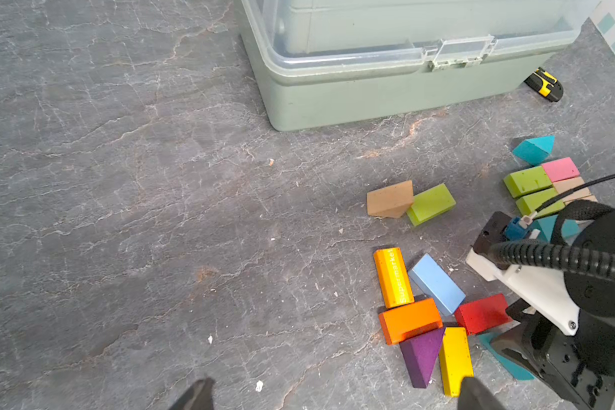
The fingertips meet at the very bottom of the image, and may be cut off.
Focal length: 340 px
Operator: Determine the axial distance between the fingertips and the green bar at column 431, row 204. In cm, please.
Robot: 30.1
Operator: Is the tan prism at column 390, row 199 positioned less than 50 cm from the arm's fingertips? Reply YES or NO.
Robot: YES.
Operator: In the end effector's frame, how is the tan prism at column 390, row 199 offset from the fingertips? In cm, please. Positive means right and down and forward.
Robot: (6.6, 7.2, 29.1)
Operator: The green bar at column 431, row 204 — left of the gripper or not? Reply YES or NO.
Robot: NO.
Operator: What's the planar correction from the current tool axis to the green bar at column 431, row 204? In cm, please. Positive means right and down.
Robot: (11.7, 8.3)
